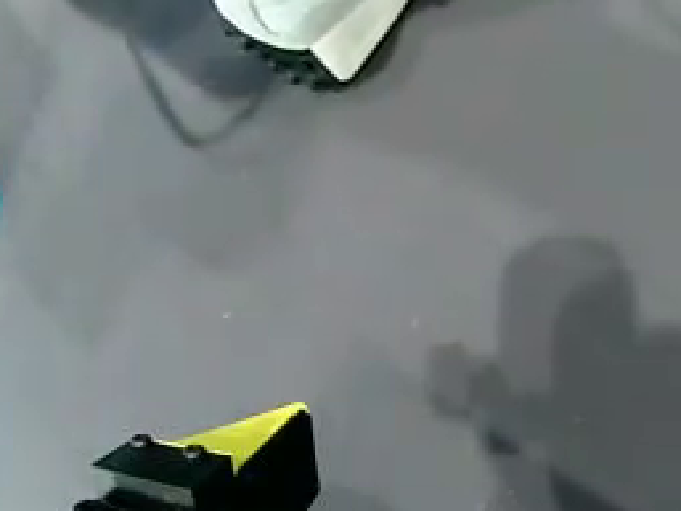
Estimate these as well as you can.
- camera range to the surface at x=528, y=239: 280 millimetres
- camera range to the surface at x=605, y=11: 274 millimetres
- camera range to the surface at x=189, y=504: 75 millimetres
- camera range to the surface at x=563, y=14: 285 millimetres
